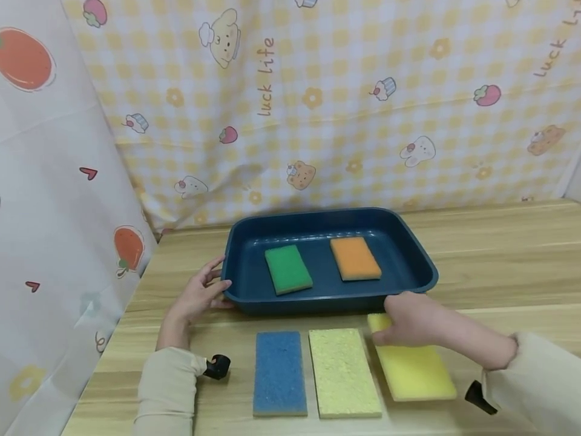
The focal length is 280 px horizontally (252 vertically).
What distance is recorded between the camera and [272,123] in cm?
56.0

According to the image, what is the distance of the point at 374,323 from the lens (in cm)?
40.6

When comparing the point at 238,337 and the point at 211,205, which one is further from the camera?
the point at 211,205

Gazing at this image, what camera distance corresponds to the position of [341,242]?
1.943 ft

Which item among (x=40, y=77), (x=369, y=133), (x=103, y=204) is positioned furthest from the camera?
(x=369, y=133)

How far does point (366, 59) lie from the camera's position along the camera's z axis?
48.1 cm

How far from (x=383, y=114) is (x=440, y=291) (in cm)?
37.4

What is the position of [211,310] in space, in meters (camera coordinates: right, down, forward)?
(-0.140, 0.181, 0.488)

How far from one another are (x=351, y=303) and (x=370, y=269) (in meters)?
0.082

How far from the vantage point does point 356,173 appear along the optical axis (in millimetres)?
619

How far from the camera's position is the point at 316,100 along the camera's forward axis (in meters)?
0.529

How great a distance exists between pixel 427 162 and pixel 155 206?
2.006ft

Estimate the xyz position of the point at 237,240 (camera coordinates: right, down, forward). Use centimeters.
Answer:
(-12.2, 5.7, 64.2)

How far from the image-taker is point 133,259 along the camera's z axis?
56.1 cm

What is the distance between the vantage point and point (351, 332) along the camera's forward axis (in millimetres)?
440

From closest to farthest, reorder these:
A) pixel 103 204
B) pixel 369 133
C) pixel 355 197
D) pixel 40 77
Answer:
pixel 40 77
pixel 103 204
pixel 369 133
pixel 355 197

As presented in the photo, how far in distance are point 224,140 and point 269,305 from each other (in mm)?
356

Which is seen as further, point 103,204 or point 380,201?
point 380,201

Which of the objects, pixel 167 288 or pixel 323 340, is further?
pixel 167 288

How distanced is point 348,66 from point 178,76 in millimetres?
285

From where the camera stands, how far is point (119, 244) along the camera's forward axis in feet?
1.702

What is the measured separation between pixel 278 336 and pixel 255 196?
1.129 ft

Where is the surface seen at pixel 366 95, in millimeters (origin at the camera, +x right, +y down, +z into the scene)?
(135, -244, 520)
